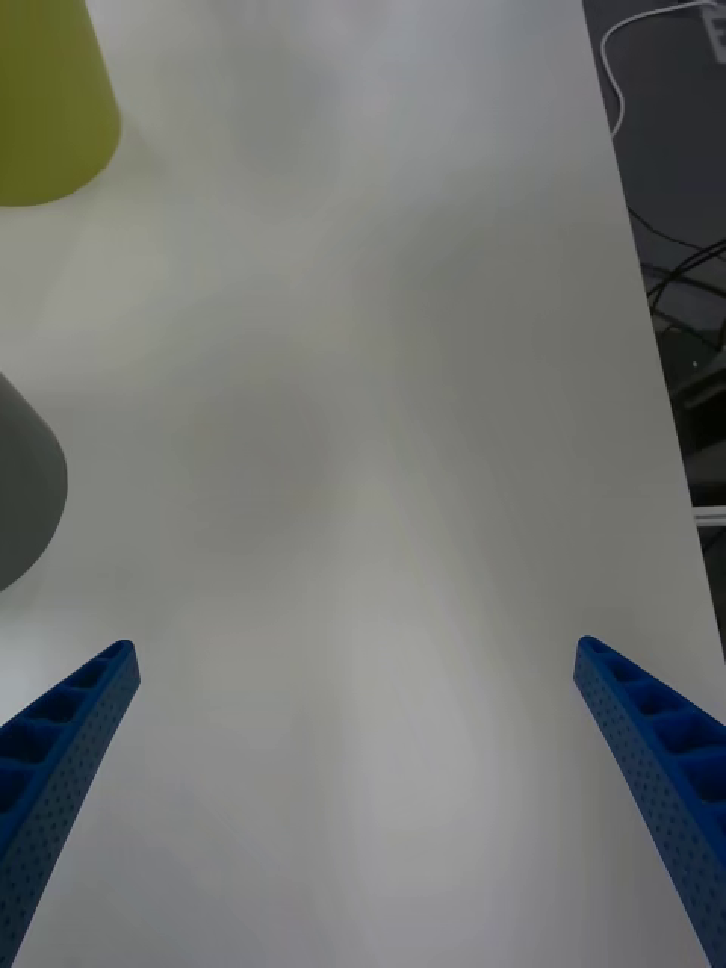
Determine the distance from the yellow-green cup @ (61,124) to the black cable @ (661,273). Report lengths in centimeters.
around 134.1 centimetres
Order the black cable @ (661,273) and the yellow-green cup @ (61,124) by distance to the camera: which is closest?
the yellow-green cup
